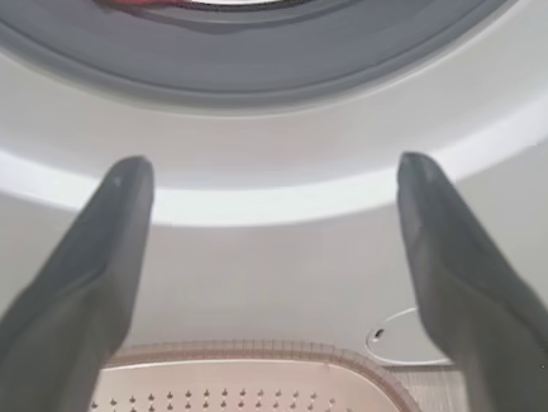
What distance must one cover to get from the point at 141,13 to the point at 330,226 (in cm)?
17.6

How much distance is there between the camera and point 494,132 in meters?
0.364

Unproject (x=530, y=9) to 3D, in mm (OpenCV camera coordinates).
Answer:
(133, -102, 308)

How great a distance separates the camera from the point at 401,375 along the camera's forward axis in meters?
0.609

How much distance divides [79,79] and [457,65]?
206 mm

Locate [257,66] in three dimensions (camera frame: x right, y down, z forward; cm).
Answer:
(-0.9, -7.7, 33.8)

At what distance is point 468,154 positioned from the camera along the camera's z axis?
373mm

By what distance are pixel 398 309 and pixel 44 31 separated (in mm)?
330

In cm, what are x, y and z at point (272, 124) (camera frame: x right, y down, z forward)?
(0.0, -4.8, 36.1)

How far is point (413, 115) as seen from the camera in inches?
14.19

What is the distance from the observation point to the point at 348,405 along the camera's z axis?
0.467 meters

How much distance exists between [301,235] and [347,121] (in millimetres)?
87

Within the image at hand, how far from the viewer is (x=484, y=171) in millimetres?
372

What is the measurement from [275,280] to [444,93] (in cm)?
18.2

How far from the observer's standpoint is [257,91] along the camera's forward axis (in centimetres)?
34.4

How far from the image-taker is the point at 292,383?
463mm

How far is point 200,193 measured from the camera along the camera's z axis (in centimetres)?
39.4

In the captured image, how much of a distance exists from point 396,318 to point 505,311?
0.449 metres
